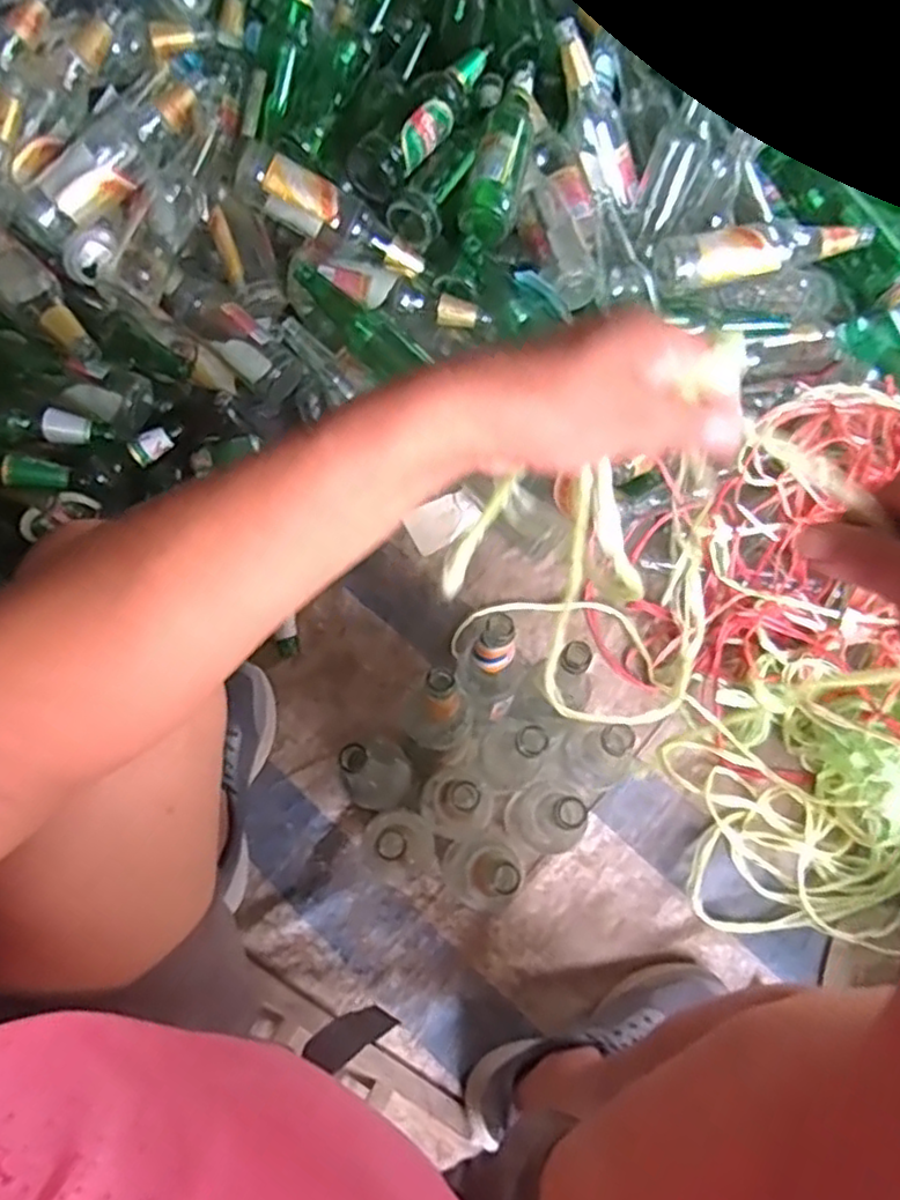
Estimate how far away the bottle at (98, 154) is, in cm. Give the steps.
Opposite edges: (30, 241), (200, 73)
True size ≈ 27.9 cm
Apparent size = sqrt((200 - 30)^2 + (241 - 73)^2) = 239 px
Focal length ≈ 750 px
Distance from the camera = focal length * true size / apparent size = 750 * 27.9 / 239 = 87.6 cm
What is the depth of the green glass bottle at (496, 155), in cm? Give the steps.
Opposite edges: (527, 61), (484, 249)
True size ≈ 23.9 cm
Apparent size = sqrt((527 - 484)^2 + (249 - 61)^2) = 193 px
Distance from the camera = focal length * true size / apparent size = 750 * 23.9 / 193 = 92.9 cm
